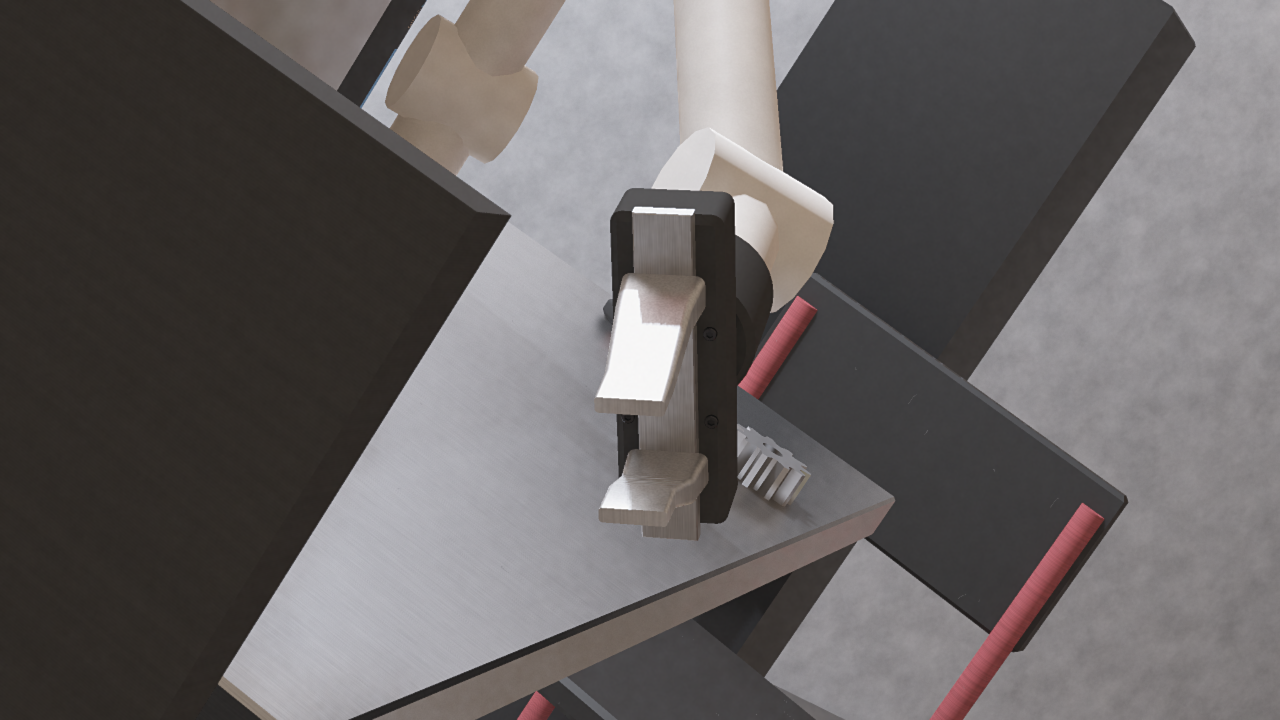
The distance between the lens and the gear located at [768, 467] is 122.3 cm.
Weighing the surface at [1135, 710] against the surface at [455, 3] for camera distance, the nearer is the surface at [455, 3].
Seen from the camera, the surface at [660, 437] lies at a depth of 80.6 cm.
The distance between the camera and the surface at [729, 434] comes out to 81.6 cm.
